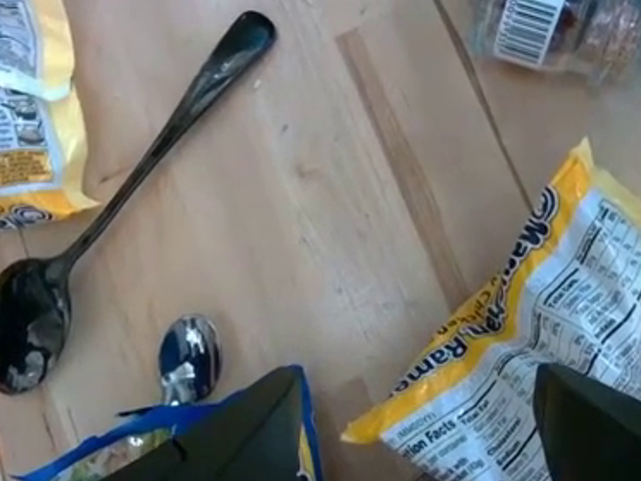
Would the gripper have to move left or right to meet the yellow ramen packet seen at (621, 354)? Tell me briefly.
right
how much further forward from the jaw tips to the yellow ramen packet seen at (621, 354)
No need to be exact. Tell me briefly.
Roughly 5 centimetres.
